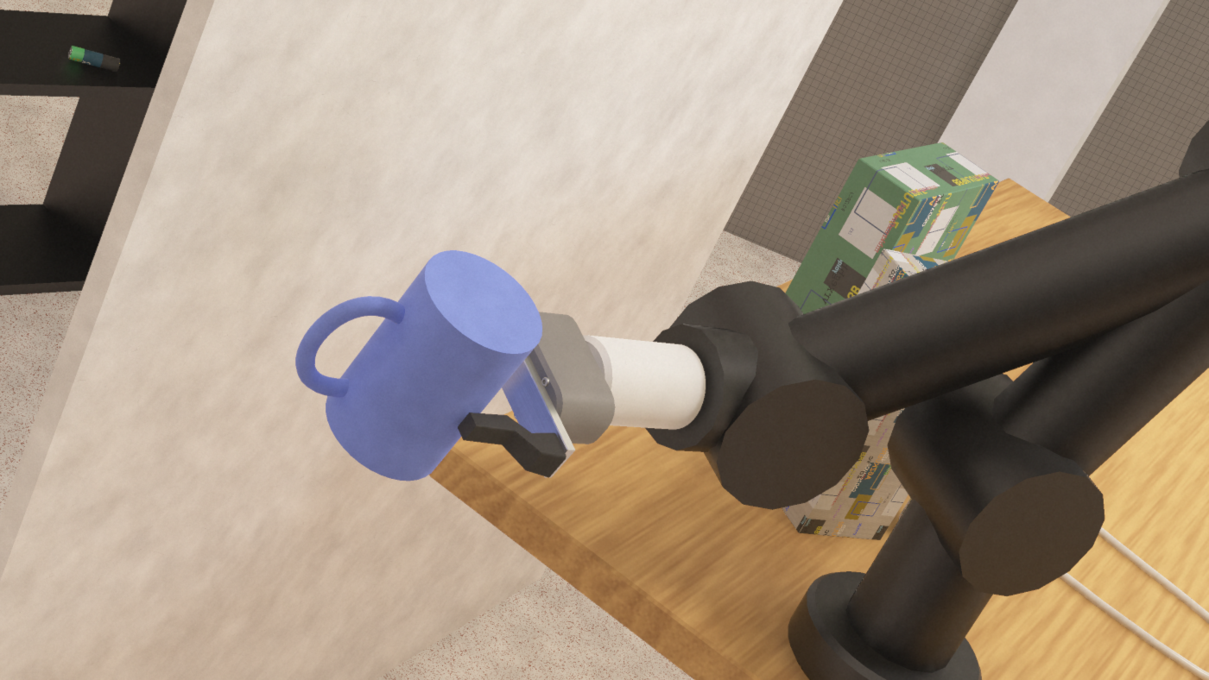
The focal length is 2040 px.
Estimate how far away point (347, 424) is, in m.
1.056
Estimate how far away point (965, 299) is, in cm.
117.9
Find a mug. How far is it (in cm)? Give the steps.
Position in the image: (423, 362)
Edges: (337, 439), (486, 260)
Size in the image = √((486 − 337)² + (439 − 260)²) = 233 px
True size ≈ 12.1 cm
Distance = focal length × true size ÷ size in the image = 2040 × 12.1 ÷ 233 = 105.9 cm
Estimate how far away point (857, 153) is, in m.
3.995
